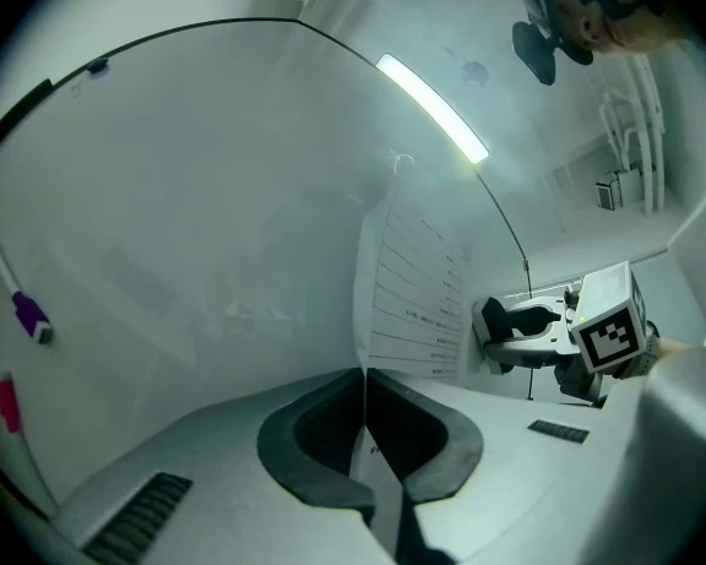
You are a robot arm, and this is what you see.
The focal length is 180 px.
closer to camera: pixel [504, 150] or the paper seen at [417, 298]? Reply in plain English.
Between pixel [504, 150] and the paper seen at [417, 298], the one closer to the camera is the paper seen at [417, 298].

Next: depth of pixel [533, 307] minus depth of pixel [311, 324]. (in m) Reply in plain English.
Seen from the camera, pixel [533, 307] lies further off than pixel [311, 324] by about 0.080 meters.

Please determine whether pixel [509, 326] is closer to the camera than pixel [206, 237]. Write 1 for yes and 0 for no.
0

